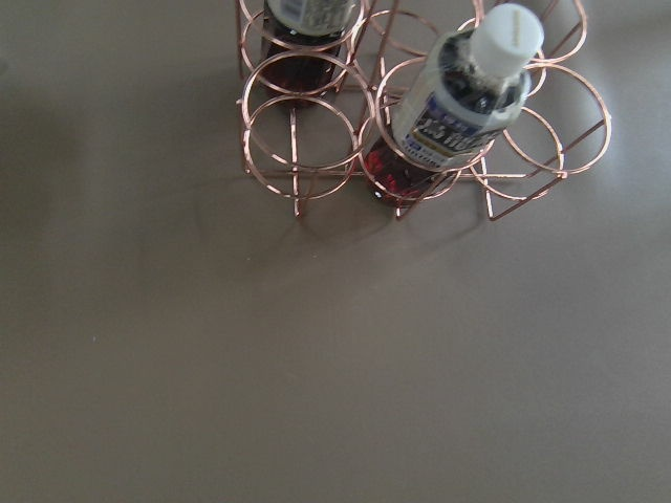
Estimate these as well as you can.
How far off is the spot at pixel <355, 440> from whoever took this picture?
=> 40.3 cm
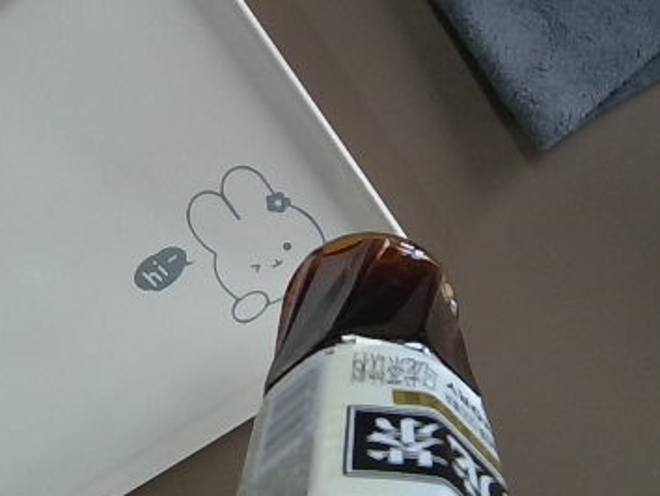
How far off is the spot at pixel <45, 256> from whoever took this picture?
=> 39.8 cm
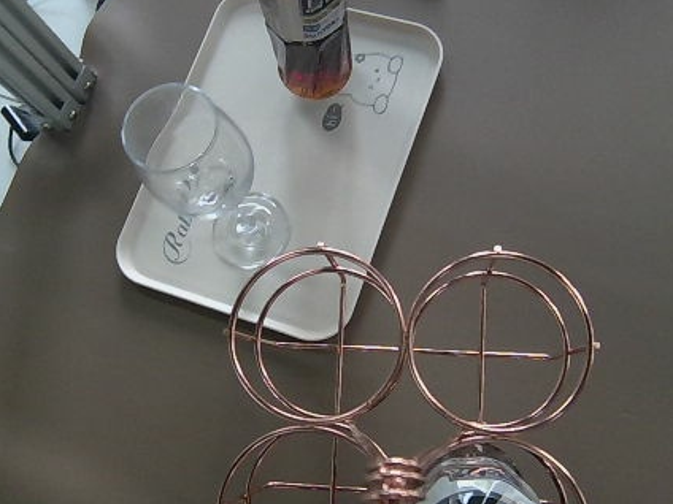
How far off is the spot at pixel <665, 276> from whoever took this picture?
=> 58.3 cm
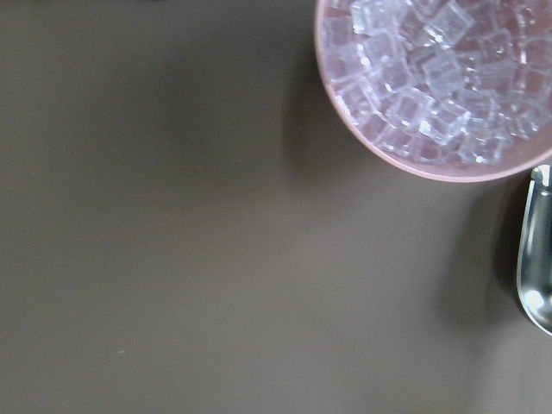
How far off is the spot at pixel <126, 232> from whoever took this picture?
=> 35.3 cm
